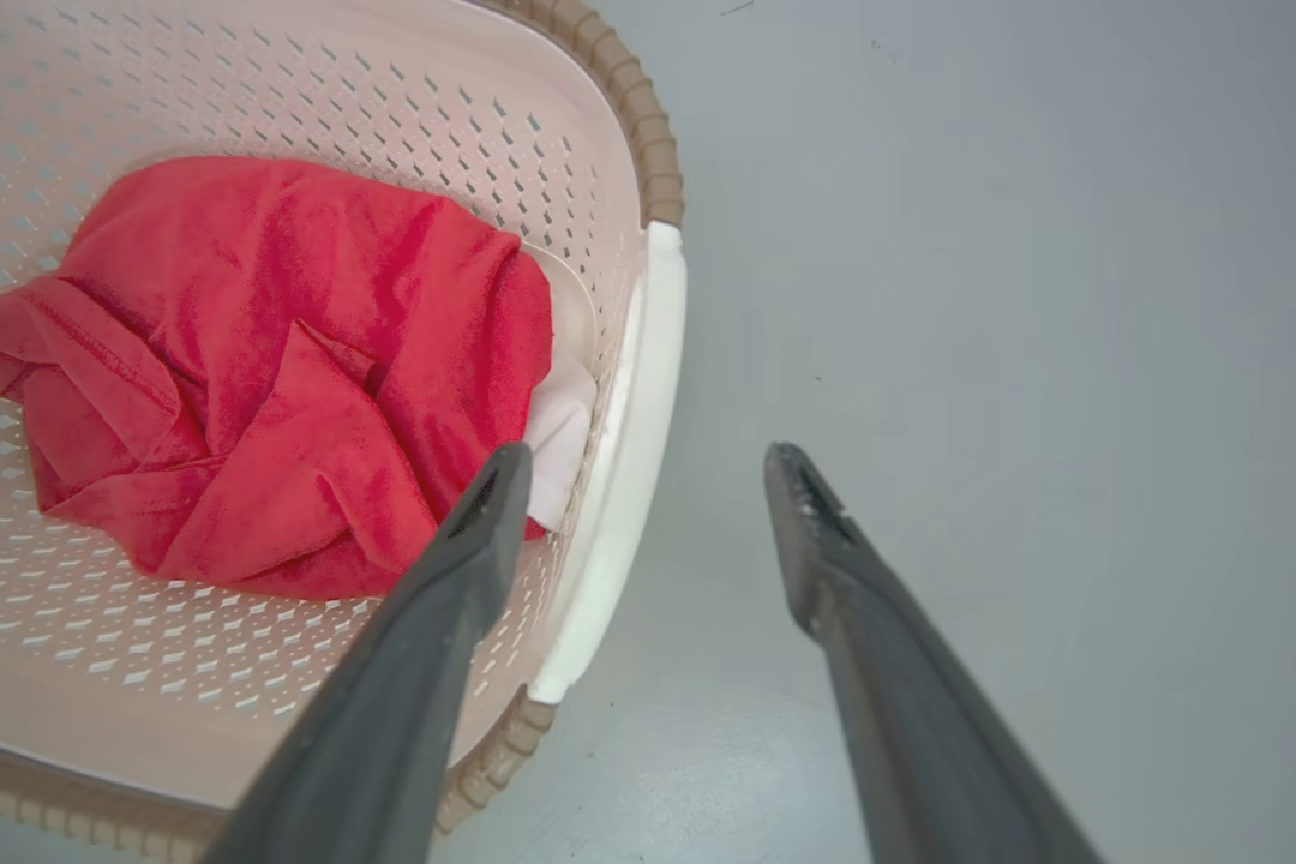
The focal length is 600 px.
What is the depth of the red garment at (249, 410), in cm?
26.0
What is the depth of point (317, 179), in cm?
27.0
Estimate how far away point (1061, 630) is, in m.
0.31
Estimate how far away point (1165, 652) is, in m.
0.31
